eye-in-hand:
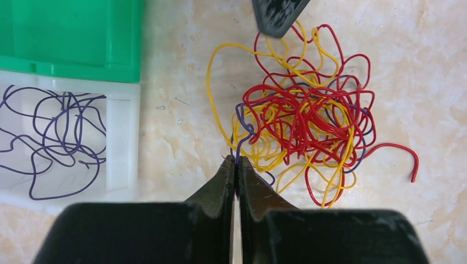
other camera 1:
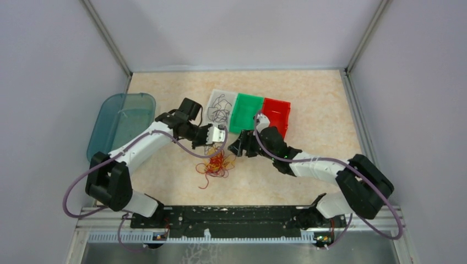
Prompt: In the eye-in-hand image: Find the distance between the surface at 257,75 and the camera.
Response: Approx. 230mm

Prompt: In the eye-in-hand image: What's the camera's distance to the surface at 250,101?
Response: Approx. 232mm

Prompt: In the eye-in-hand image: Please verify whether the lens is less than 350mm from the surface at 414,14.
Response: Yes

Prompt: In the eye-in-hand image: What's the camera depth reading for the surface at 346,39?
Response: Approx. 210mm

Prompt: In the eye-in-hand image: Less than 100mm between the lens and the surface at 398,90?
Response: No

